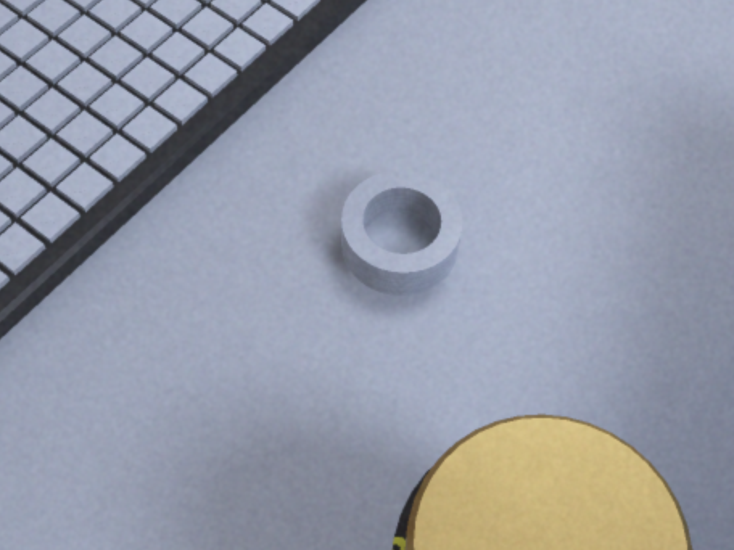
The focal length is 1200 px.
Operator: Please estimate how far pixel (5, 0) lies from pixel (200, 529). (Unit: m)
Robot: 0.259
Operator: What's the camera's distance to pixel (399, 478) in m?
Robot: 0.450
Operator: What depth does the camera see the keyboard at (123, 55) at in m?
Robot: 0.527
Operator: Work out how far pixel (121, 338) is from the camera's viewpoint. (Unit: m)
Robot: 0.477
